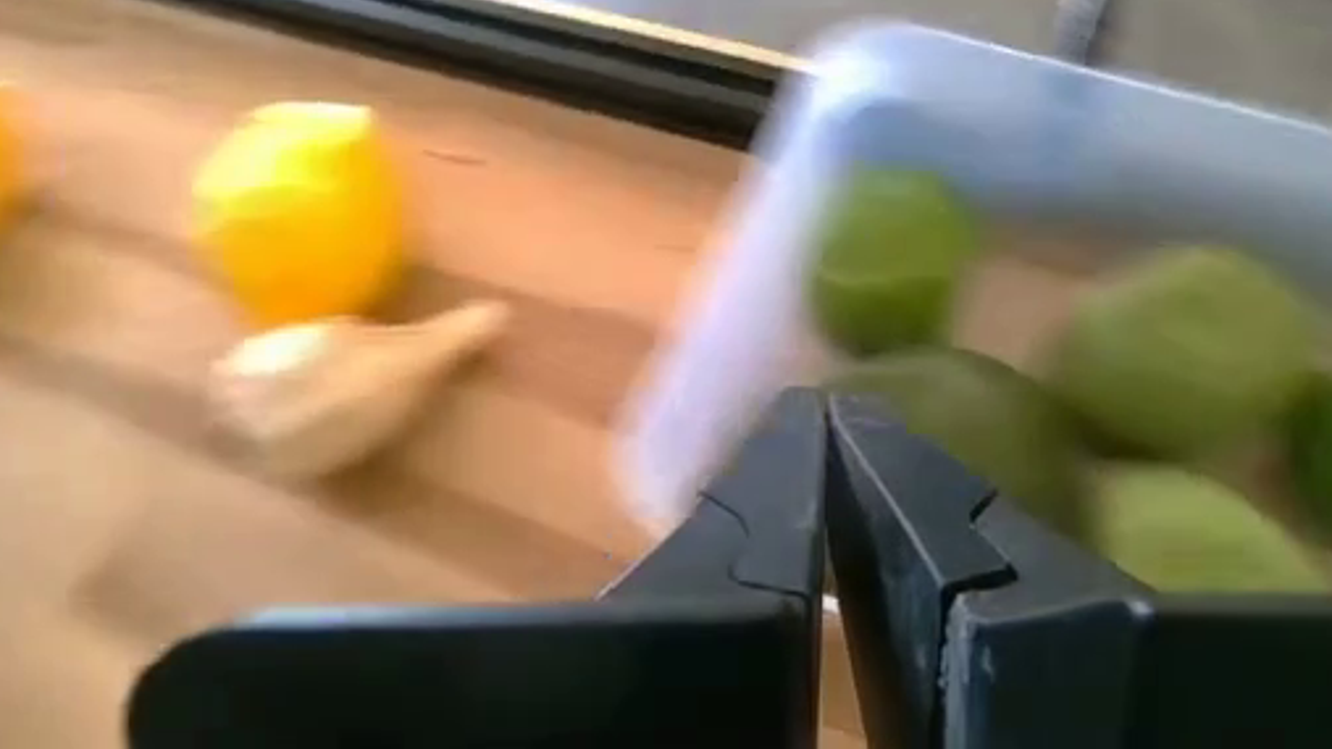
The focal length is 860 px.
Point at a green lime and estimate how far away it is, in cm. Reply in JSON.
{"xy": [899, 227], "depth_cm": 19.8}
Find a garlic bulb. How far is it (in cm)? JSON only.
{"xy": [321, 385], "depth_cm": 19.4}
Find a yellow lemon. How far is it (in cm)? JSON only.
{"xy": [298, 185], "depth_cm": 21.4}
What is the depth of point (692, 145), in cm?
26.7
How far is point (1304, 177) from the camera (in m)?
0.187
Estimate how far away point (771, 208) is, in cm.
17.9
